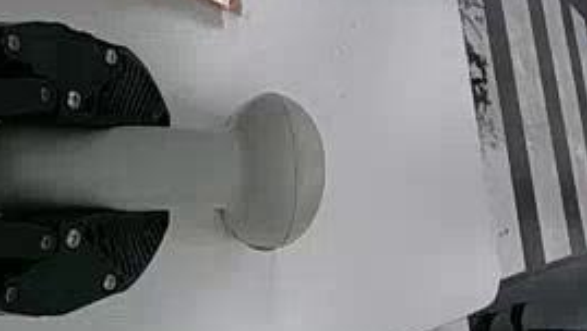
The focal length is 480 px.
Question: Please estimate how far pixel (156,70) lies from the scanner located at (276,170). (Unit: cm) Roughly is fine. Number only.
Answer: 8

Question: Please estimate how far pixel (500,184) lies from pixel (511,303). (Unit: cm) Roughly is fine. Number only.
Answer: 61

Question: Please estimate how far pixel (444,64) lies from pixel (77,314). (Unit: cm) Roughly is fine. Number only.
Answer: 39

